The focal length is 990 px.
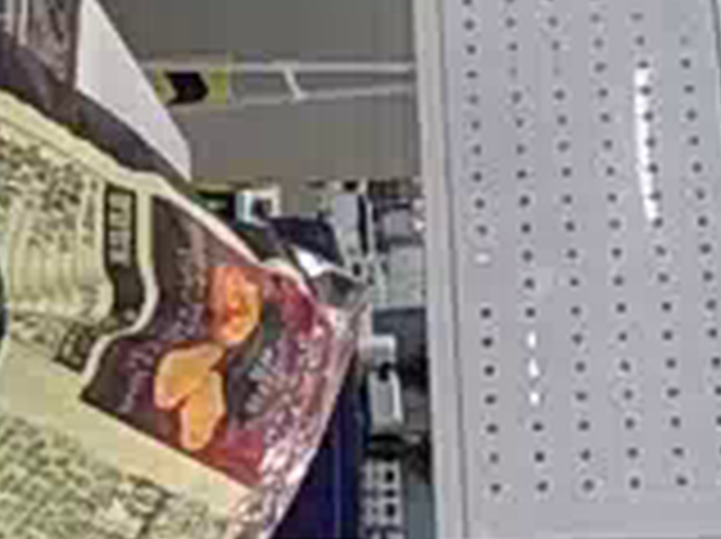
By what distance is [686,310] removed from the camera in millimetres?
541

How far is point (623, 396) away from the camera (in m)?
0.53

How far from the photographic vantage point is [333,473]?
1.36 meters

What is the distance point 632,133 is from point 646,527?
8.63 inches

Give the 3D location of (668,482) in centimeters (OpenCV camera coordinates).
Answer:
(16.2, 11.3, 52.1)

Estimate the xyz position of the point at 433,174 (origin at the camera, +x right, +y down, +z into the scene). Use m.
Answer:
(0.041, -0.054, 0.568)

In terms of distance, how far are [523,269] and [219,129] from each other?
221.8 cm

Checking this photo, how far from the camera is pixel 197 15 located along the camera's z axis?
2.51 metres

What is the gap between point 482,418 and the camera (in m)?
0.53

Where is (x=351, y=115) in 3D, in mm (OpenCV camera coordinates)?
(-26, -403, 2604)

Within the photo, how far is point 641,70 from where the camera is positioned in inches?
22.73

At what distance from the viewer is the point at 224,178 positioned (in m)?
3.07

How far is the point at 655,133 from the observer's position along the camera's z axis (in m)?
0.57

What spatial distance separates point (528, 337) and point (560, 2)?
0.669 feet

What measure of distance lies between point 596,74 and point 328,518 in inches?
35.07

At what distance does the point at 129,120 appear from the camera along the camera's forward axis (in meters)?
1.61

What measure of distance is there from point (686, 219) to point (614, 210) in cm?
4.0

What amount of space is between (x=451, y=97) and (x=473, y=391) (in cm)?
17.3
